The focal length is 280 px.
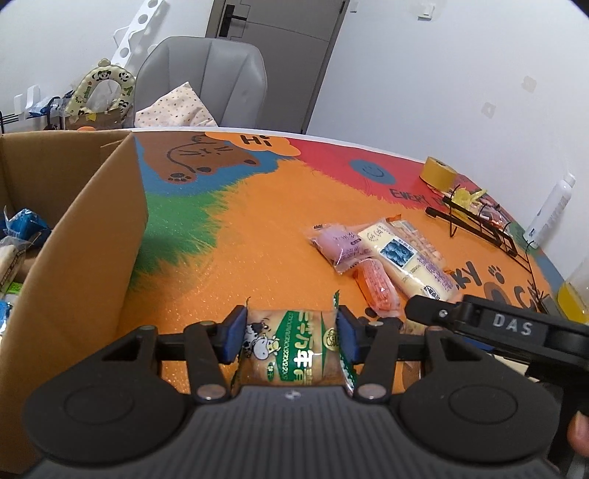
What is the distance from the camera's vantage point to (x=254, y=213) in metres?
0.30

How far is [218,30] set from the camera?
4.248 feet

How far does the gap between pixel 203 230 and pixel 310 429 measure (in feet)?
0.76

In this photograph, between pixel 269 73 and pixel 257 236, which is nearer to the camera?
pixel 257 236

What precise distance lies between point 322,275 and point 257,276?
6.0 centimetres

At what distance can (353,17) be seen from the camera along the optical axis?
1311 millimetres

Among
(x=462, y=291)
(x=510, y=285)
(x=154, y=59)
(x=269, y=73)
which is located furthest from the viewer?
(x=269, y=73)

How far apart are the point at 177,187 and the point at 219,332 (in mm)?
241

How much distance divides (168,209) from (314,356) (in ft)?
0.71

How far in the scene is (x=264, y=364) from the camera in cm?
11.9

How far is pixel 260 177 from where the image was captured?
0.36 metres

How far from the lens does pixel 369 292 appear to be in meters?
0.24

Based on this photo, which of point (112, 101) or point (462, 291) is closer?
point (462, 291)

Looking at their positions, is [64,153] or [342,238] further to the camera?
[342,238]

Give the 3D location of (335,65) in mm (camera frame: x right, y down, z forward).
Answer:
(298, -1241, 1575)

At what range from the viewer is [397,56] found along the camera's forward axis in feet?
3.50

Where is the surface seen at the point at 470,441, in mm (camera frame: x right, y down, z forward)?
(36, 40, 36)

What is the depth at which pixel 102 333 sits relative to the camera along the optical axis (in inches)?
4.62

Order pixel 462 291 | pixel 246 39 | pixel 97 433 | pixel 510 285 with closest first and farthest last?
pixel 97 433 < pixel 462 291 < pixel 510 285 < pixel 246 39

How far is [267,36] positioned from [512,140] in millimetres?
1574

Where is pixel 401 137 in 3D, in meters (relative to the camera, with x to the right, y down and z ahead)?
(0.509, -0.507, 1.135)

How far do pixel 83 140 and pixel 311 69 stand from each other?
1964 mm

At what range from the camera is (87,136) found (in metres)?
0.15
